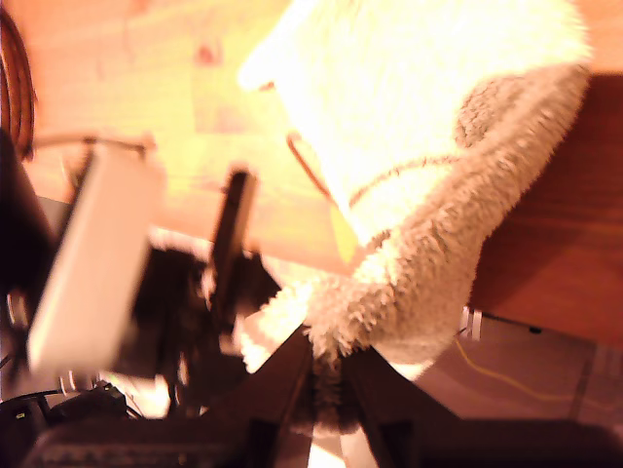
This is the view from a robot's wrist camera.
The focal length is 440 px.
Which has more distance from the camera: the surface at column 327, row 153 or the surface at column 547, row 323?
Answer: surface at column 327, row 153
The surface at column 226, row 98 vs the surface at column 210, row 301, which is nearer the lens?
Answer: surface at column 210, row 301
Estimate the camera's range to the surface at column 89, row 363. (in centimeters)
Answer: 14.0
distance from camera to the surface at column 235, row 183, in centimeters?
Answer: 24.4
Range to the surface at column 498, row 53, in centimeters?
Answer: 20.1
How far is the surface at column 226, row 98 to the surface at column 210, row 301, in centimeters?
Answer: 17.6
